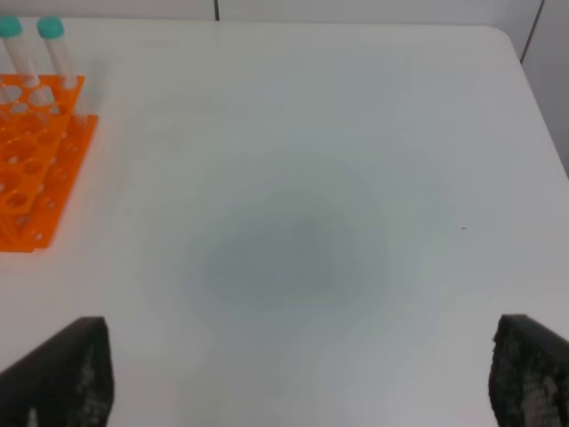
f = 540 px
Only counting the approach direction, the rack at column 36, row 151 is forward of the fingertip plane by 33 cm.
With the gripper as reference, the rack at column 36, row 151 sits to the left.
